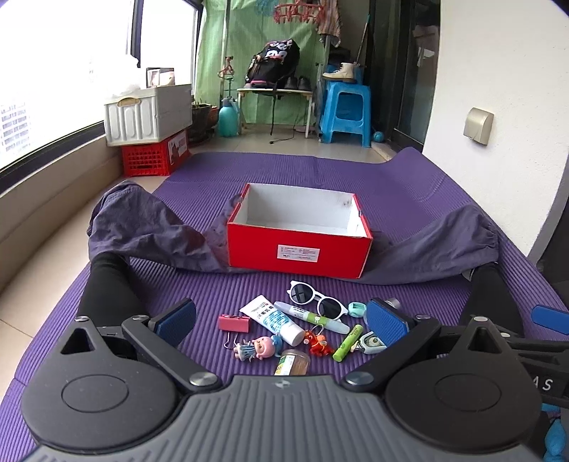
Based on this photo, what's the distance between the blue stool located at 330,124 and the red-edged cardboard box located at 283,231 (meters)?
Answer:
Approximately 1.410 meters
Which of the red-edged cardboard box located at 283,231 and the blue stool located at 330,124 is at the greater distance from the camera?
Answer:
The blue stool
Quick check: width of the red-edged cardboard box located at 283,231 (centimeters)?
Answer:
Approximately 27.9 centimeters
